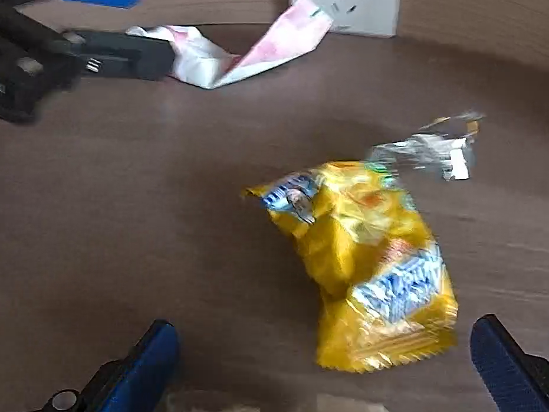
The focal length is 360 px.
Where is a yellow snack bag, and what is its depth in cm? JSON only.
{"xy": [368, 261], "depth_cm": 10.8}
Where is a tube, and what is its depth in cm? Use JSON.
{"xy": [232, 64], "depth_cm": 22.1}
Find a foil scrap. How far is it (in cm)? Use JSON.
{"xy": [433, 149], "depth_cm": 13.9}
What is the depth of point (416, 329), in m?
0.106
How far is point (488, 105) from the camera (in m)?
0.210
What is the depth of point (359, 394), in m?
0.106
